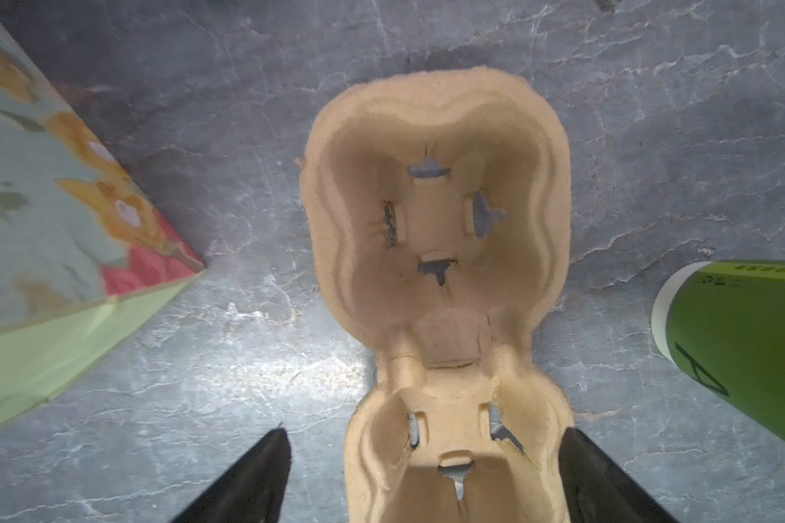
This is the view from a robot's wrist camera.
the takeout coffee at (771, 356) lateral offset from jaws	right: 13 centimetres
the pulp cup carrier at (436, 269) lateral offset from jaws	right: 1 centimetre
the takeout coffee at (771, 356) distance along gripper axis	3 centimetres
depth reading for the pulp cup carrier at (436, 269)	17 centimetres
